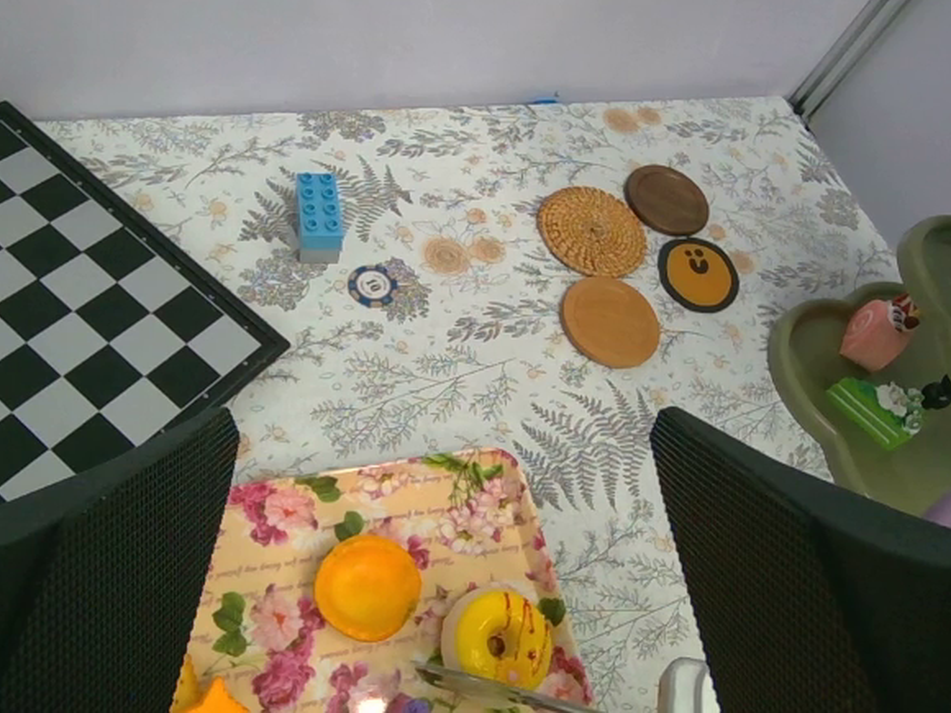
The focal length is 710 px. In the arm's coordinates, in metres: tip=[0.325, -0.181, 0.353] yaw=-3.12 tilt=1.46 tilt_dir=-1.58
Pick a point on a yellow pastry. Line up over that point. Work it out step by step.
Yellow pastry: pixel (495, 635)
Where the gripper would land: (318, 657)
Gap right in the picture ≈ 0.103 m
Gap up in the picture ≈ 0.013 m
Picture right, in the arm's axes = (cos(yaw), sin(yaw)) = (cos(-3.12), sin(-3.12)) = (-1.000, -0.022)
Picture up, in the arm's axes = (-sin(yaw), cos(yaw)) = (0.022, -1.000)
Move = gap right × picture right + gap up × picture up = 0.103 × (-1.000, -0.022) + 0.013 × (0.022, -1.000) = (-0.103, -0.015) m
New position = tip + move = (0.325, -0.181) + (-0.103, -0.015) = (0.222, -0.196) m
Distance to move = √((-0.103)² + (-0.015)²) = 0.104 m
Lined up before moving (within 0.02 m)? 0.104 ≥ 0.02, so no
